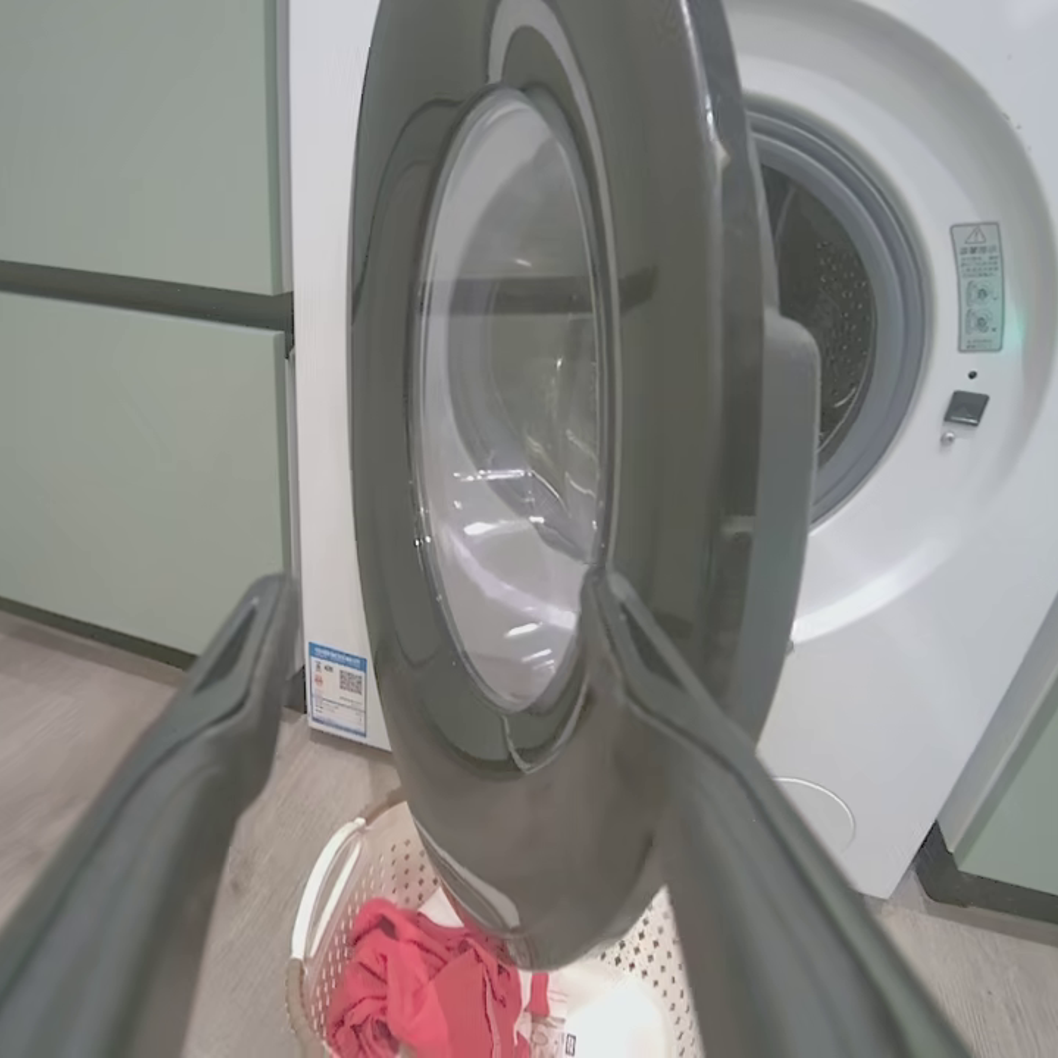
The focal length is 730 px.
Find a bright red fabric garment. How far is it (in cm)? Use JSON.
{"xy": [428, 994], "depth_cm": 45.4}
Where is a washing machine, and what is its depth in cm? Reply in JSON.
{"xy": [930, 178], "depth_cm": 43.1}
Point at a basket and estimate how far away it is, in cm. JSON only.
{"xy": [369, 864], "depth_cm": 55.2}
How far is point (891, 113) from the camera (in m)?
0.423
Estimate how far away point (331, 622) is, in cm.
72.8
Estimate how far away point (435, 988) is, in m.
0.459
